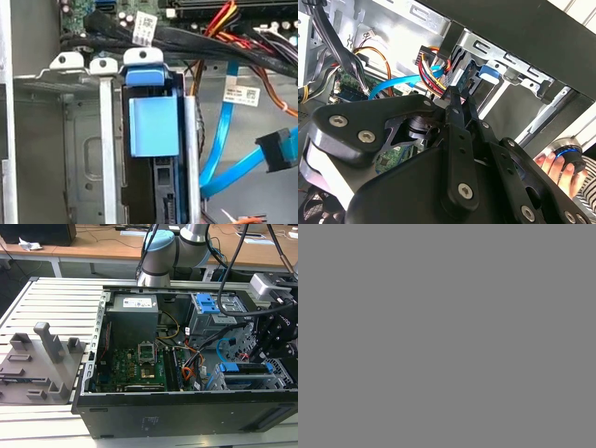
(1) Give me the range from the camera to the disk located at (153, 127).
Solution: I'd estimate 17.0 cm.
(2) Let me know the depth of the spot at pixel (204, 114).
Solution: The depth is 32.1 cm.
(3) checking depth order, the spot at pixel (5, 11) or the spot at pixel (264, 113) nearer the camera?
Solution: The spot at pixel (5, 11) is in front.
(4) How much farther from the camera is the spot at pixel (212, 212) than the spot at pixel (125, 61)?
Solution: Close to 15.6 cm.
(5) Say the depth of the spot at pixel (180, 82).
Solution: The camera is 18.0 cm from the spot at pixel (180, 82).
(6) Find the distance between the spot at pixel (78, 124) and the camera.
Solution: 32.8 cm from the camera.
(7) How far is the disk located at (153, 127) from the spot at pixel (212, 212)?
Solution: Just about 18.1 cm.
